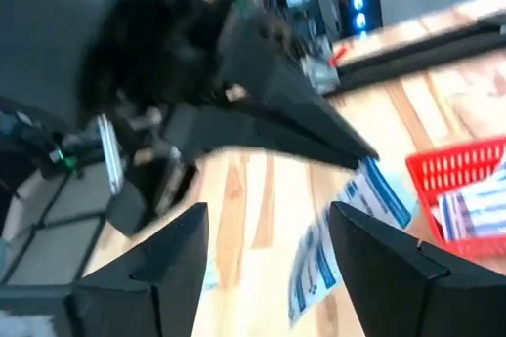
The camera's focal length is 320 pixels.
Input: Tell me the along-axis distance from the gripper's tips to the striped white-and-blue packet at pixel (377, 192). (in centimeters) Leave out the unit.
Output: 0.9
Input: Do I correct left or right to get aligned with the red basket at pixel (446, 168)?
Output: right
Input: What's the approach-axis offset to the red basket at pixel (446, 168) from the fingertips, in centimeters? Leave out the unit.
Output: 23.2
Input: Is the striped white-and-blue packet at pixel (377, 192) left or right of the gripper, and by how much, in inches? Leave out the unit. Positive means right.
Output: +1.5
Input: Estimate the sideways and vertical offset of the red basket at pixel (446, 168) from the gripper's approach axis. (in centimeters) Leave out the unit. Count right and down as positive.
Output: (+21.4, +7.2)
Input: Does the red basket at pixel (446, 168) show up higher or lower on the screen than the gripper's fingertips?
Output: higher
